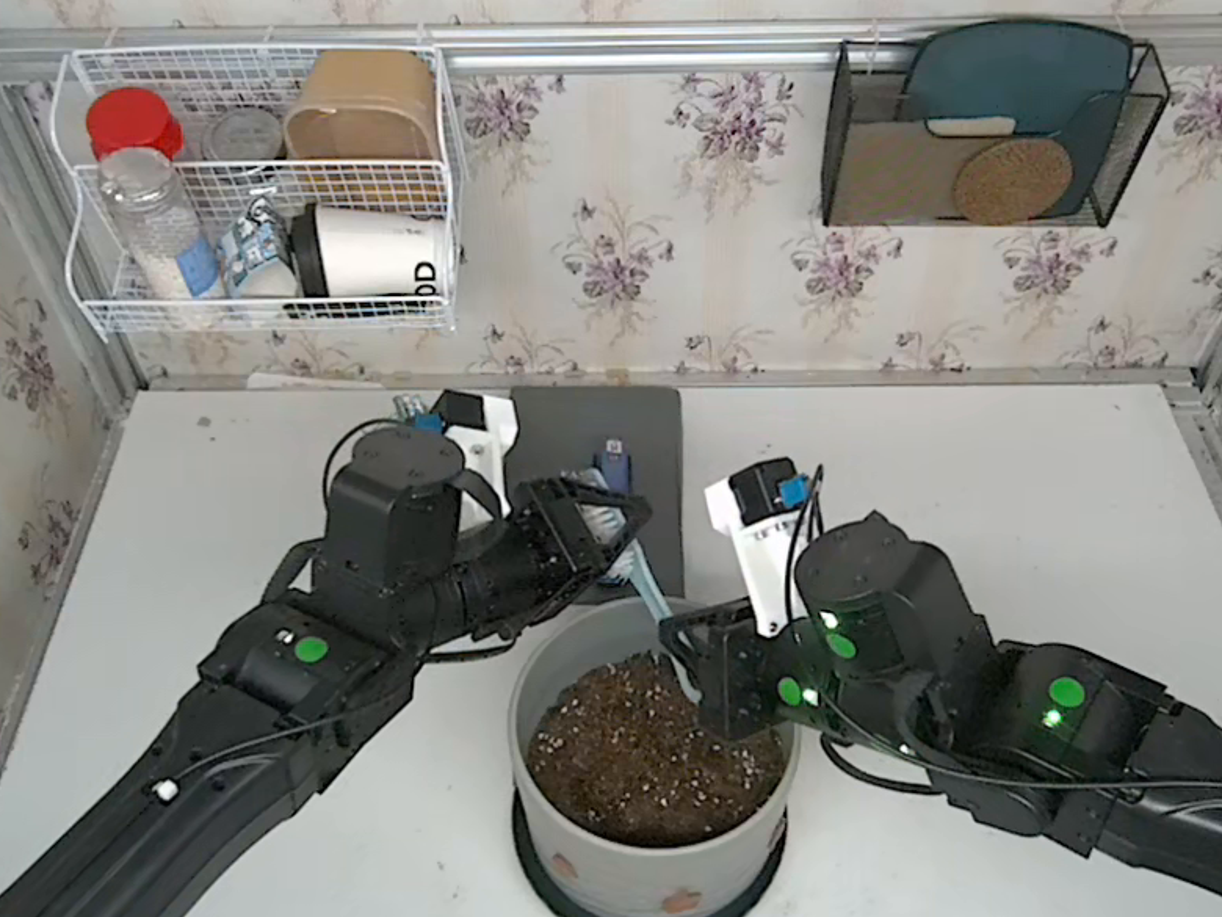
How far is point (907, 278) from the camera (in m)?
1.188
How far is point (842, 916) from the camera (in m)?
0.872
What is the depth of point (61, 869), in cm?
45.5
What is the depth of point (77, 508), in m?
1.169
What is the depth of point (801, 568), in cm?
54.4
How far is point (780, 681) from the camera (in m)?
0.606
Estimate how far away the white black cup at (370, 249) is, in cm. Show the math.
Actual size ≈ 12.3 cm
Edges: (293, 249), (447, 249)
Size in pixels = 447 - 293 = 154 px
Focal length ≈ 1140 px
Depth = focal length × actual size / size in pixels = 1140 × 12.3 / 154 = 91.1 cm
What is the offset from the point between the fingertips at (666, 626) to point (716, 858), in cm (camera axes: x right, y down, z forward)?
3.2, 14.9, 1.4
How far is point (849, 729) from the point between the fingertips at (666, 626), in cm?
16.5
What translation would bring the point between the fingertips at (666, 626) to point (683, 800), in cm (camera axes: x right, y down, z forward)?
1.5, 13.8, 10.8
